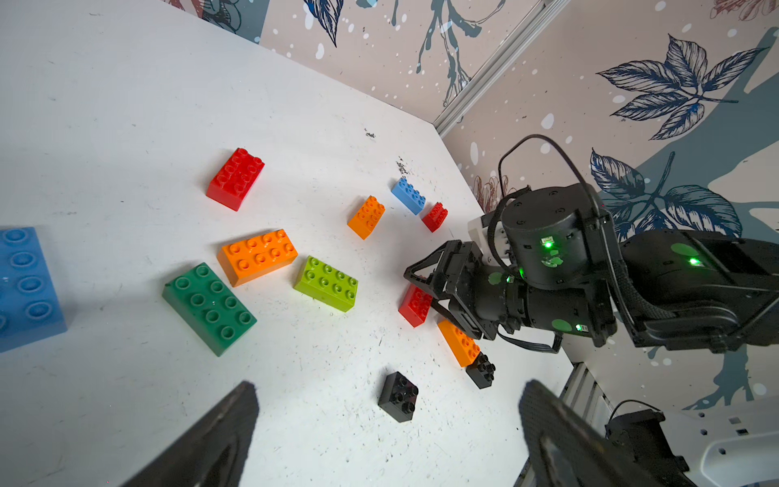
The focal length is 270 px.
Compared with the right side of the image, does the left side show more or less of the dark green brick at 196,293?
More.
Suppose the orange brick at 252,257 and the small black square brick at 399,393 swapped spots. In the image, which side of the small black square brick at 399,393 would the orange brick at 252,257 then be on: right or left?
Right.
Is the claim 'the orange brick at 252,257 is not on the right side of the photo' correct?
Yes.
Which side of the small black square brick at 399,393, right or left, should a spoon go if it must sit between the small black square brick at 399,393 and the dark green brick at 196,293 in the picture?
Left.
